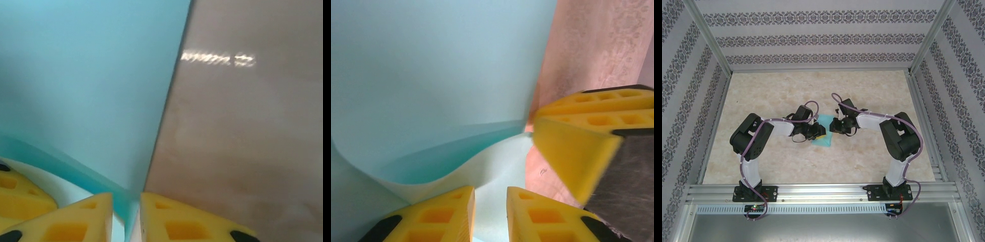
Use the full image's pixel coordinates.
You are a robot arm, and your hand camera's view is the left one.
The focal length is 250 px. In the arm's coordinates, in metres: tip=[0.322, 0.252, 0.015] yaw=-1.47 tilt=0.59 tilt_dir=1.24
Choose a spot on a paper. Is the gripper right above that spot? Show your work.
Paper: at (88, 51)
Where the gripper would land: (135, 195)
Gap right in the image ~ -0.020 m
Gap up in the image ~ 0.055 m
Image right, in the arm's axes = (cos(yaw), sin(yaw)) = (cos(-1.47), sin(-1.47)) = (0.101, -0.995)
Image up, in the arm's axes = (-sin(yaw), cos(yaw)) = (0.995, 0.101)
Move = gap right * image right + gap up * image up = -0.020 * (0.101, -0.995) + 0.055 * (0.995, 0.101) = (0.053, 0.025) m
Target = tip + move = (0.322, 0.252) + (0.053, 0.025) = (0.375, 0.277) m
Length of the move = sqrt(0.053**2 + 0.025**2) = 0.059 m
Lined up (within 0.02 m)? 0.059 >= 0.02, so no
